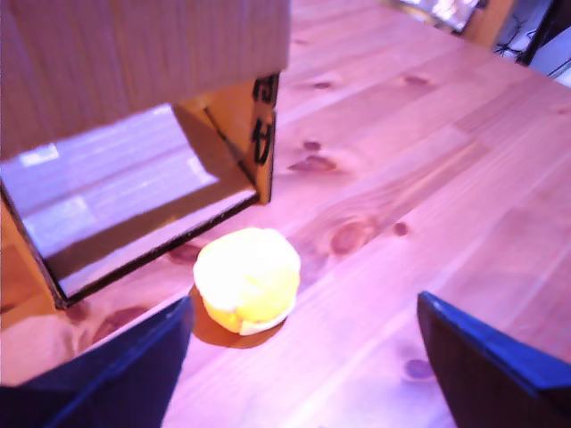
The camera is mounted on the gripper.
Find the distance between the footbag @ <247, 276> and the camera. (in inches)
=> 8.0 in
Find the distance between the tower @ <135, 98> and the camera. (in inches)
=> 6.8 in
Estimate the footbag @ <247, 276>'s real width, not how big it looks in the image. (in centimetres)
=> 5.6 cm
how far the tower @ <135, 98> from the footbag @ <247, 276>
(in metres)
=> 0.097 m
